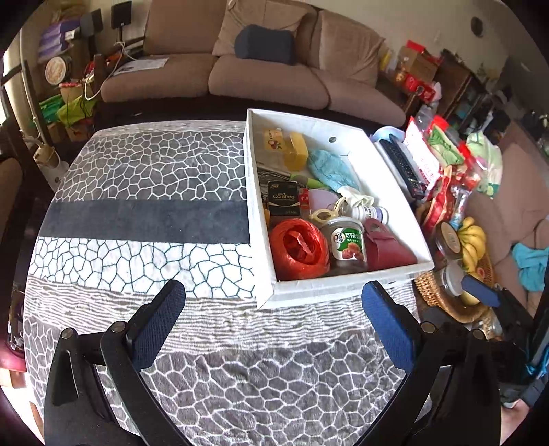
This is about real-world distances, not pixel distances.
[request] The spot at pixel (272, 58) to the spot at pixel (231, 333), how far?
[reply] Around 134.6 centimetres
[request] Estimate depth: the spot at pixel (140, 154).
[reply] Around 42.4 centimetres
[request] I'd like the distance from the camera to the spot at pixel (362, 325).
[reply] Around 31.7 centimetres
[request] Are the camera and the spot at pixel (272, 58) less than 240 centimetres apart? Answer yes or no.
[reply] Yes
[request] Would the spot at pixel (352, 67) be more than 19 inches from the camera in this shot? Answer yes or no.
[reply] Yes
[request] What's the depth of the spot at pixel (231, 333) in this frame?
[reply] Around 27.4 centimetres
